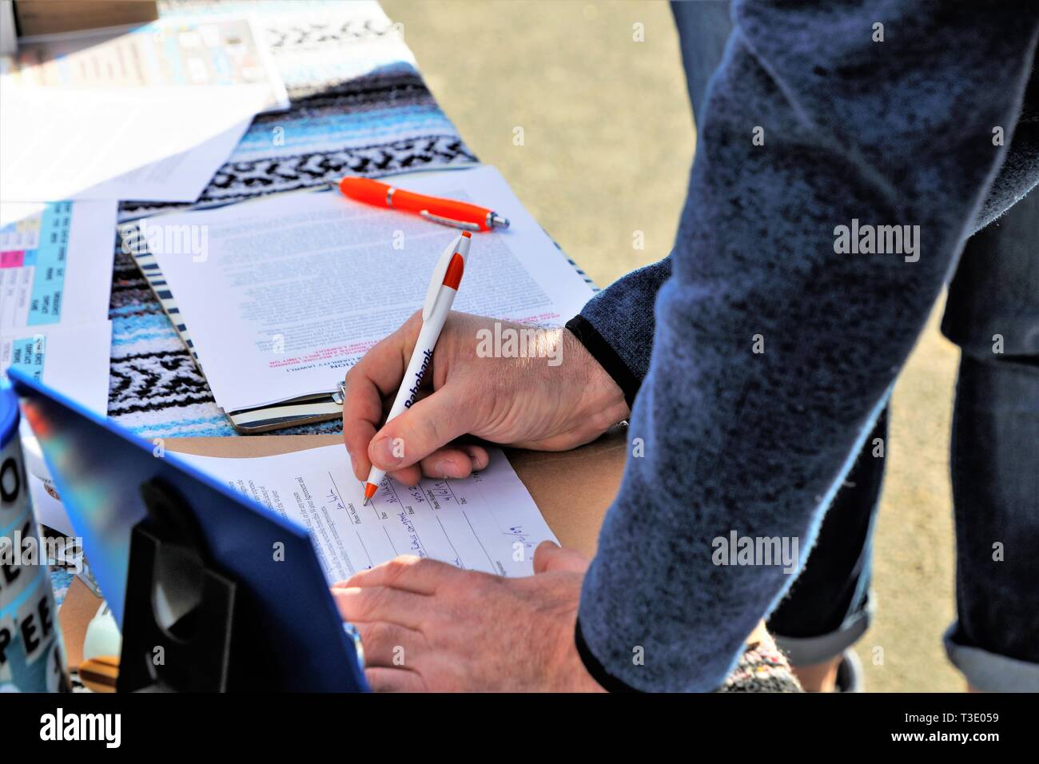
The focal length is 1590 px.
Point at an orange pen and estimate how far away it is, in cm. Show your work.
Location: (422, 204)
Opposite edges: (339, 184), (507, 225)
Size in the image = √((507 - 339)² + (225 - 184)²) = 173 px
Physical size ≈ 10.4 cm
Depth = focal length × physical size / size in the image = 1590 × 10.4 / 173 = 95.6 cm
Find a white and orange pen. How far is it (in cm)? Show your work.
Location: (426, 335)
Opposite edges: (366, 503), (466, 231)
Size in the image = √((466 - 366)² + (503 - 231)²) = 290 px
Physical size ≈ 14.1 cm
Depth = focal length × physical size / size in the image = 1590 × 14.1 / 290 = 77.3 cm
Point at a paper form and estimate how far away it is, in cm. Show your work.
Location: (340, 280)
Opposite edges: (177, 301), (558, 252)
Size in the image = √((558 - 177)² + (301 - 252)²) = 384 px
Physical size ≈ 21.5 cm
Depth = focal length × physical size / size in the image = 1590 × 21.5 / 384 = 89.0 cm
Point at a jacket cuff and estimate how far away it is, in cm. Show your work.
Location: (606, 356)
Opposite edges: (574, 317), (636, 394)
Size in the image = √((636 - 574)² + (394 - 317)²) = 99 px
Physical size ≈ 5.0 cm
Depth = focal length × physical size / size in the image = 1590 × 5.0 / 99 = 80.3 cm
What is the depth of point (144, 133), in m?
1.04
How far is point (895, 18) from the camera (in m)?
0.56
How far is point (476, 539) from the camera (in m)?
0.72
